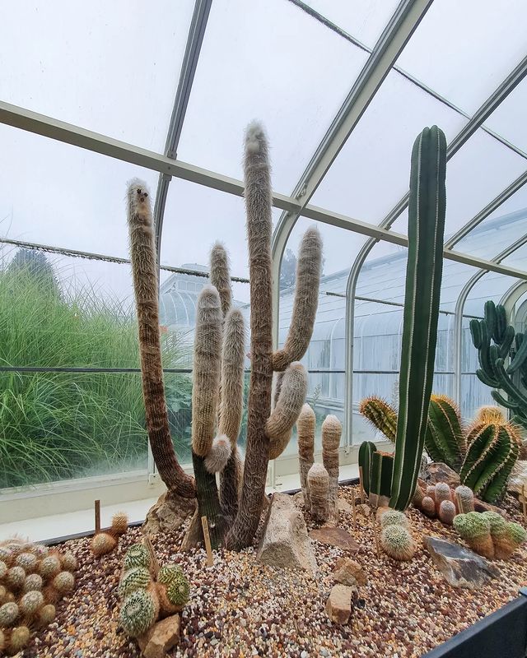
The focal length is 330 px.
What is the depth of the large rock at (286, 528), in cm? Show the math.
Endpoints: (285, 493), (285, 568)
Physical size ≈ 26.0 cm
Size in the image = 568 - 493 = 75 px
Distance from the camera = focal length * physical size / size in the image = 330 * 26.0 / 75 = 114.4 cm
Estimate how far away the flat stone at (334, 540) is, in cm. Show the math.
Endpoints: (309, 531), (359, 546)
Physical size ≈ 20.5 cm
Size in the image = sqrt((359 - 309)^2 + (546 - 531)^2) = 52 px
Distance from the camera = focal length * physical size / size in the image = 330 * 20.5 / 52 = 130.1 cm
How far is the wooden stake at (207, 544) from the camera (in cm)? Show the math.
Endpoints: (203, 516), (211, 566)
Physical size ≈ 16.4 cm
Size in the image = sqrt((211 - 203)^2 + (566 - 516)^2) = 51 px
Distance from the camera = focal length * physical size / size in the image = 330 * 16.4 / 51 = 106.1 cm
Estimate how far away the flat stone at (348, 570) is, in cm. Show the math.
Endpoints: (333, 576), (366, 576)
Physical size ≈ 10.3 cm
Size in the image = 366 - 333 = 33 px
Distance from the camera = focal length * physical size / size in the image = 330 * 10.3 / 33 = 103.0 cm
